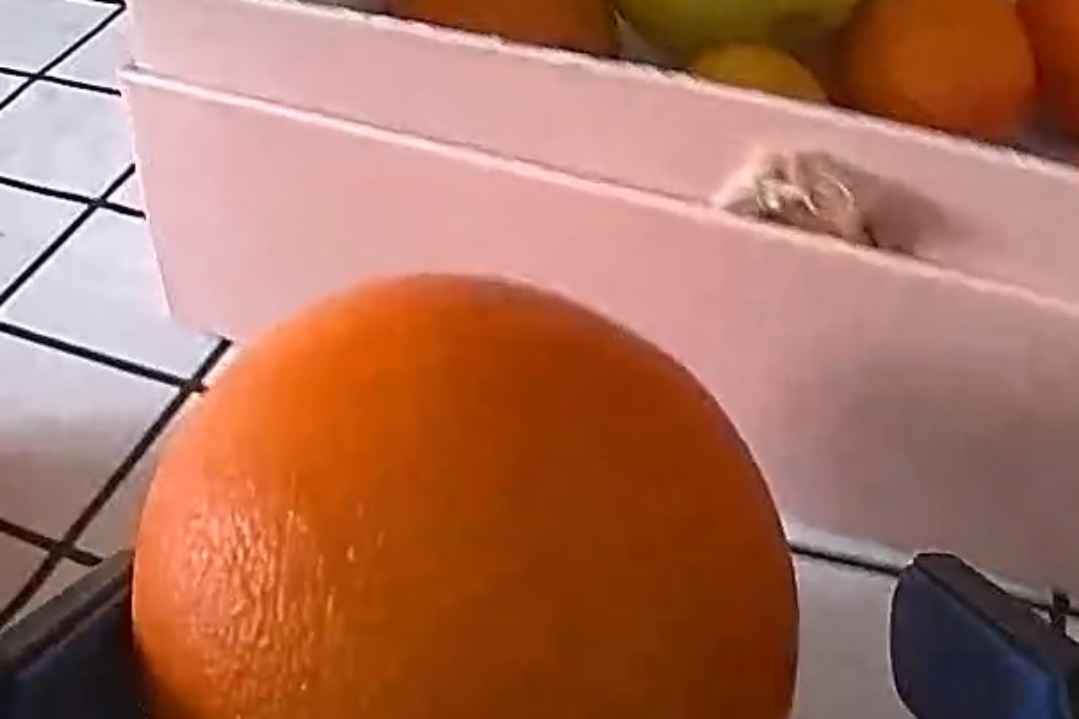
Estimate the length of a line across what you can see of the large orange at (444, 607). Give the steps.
Actual size ≈ 5.8 cm
Endpoints: (132, 607), (798, 607)
Apparent size = 798 − 132 = 666 px
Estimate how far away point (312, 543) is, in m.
0.102
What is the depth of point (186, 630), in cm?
10.4
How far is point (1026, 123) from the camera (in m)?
0.261
